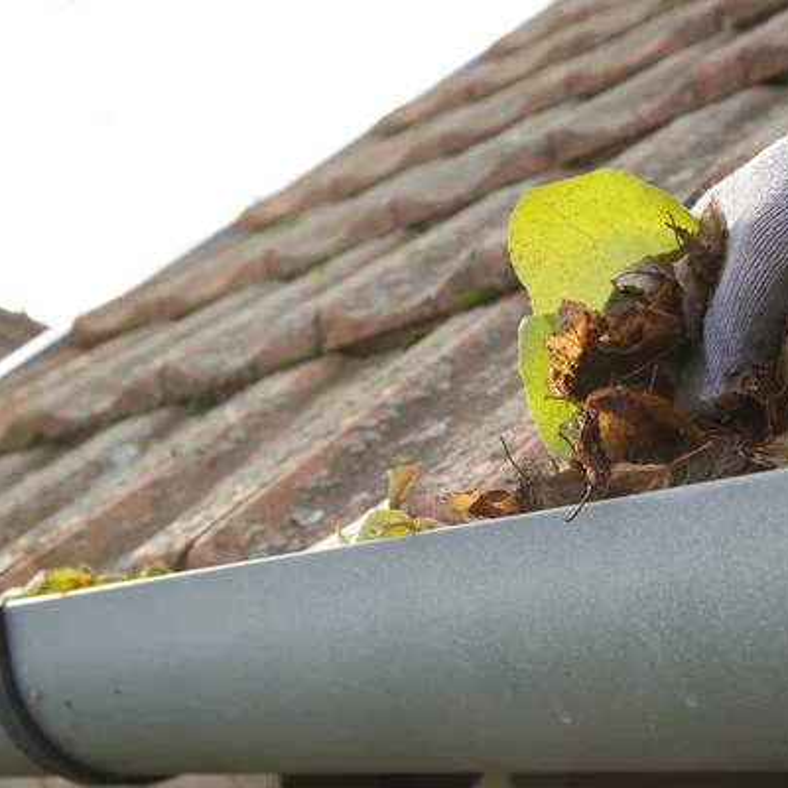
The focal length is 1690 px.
[request] If I drew a straight line from the dry brown leaf at (631, 432) to the green leaf at (590, 235), how long would it be? In centimeters, please. Tell me briefly.
[reply] approx 11.5 centimetres
[request] Tell me the distance between the camera and the dry brown leaf at (631, 432). In centimeters, please. Answer in a sentence.
[reply] I'd estimate 72.5 centimetres.
[request] distance camera the green leaf at (590, 235)
In centimeters, please. Tell me briefly.
[reply] Looks like 79.5 centimetres.
